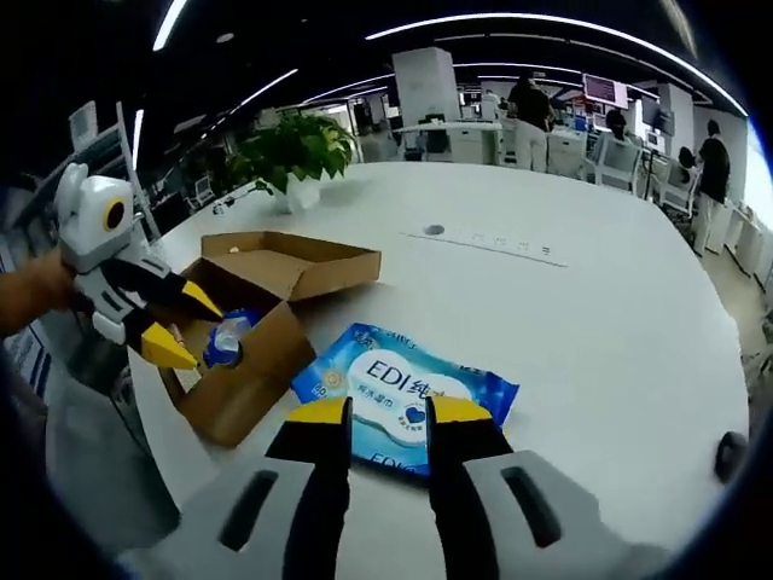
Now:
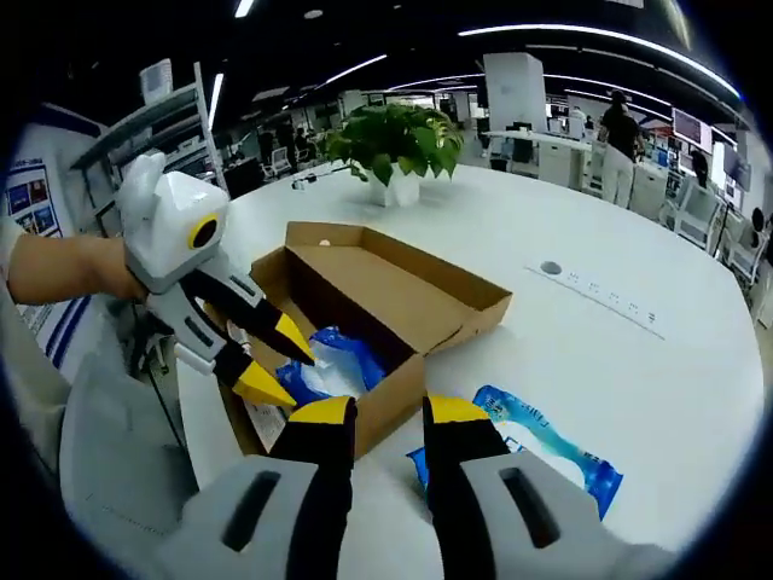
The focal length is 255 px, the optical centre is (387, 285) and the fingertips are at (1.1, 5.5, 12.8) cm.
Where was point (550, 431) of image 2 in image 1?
[418, 352]
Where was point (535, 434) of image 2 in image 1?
[404, 356]
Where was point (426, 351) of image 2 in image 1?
[289, 297]
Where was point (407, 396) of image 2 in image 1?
[284, 337]
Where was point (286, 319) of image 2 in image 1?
[192, 285]
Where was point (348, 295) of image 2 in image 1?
[246, 278]
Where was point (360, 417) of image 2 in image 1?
[246, 358]
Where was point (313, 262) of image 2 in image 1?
[222, 263]
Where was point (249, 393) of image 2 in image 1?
[153, 350]
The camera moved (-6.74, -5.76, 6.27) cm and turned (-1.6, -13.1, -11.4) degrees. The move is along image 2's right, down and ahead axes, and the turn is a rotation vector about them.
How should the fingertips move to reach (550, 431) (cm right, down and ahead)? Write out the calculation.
Match in image 1: (418, 352)
Lens distortion: too large to triangulate
Depth ~ 15.2 cm
Right of the camera ~ 13.3 cm
Down from the camera ~ 12.0 cm
Offset = (right, down, depth) - fingertips = (13.3, 12.0, 15.2) - (1.1, 5.5, 12.8) = (12.2, 6.5, 2.4) cm
Is that point where the fingertips would close? no
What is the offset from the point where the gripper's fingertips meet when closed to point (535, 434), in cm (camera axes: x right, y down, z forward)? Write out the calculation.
Match in image 1: (404, 356)
Lens distortion: too large to triangulate
Depth ~ 15.7 cm
Right of the camera ~ 12.1 cm
Down from the camera ~ 12.2 cm
Offset = (right, down, depth) - fingertips = (12.1, 12.2, 15.7) - (1.1, 5.5, 12.8) = (11.0, 6.7, 2.9) cm
Is that point where the fingertips would close? no
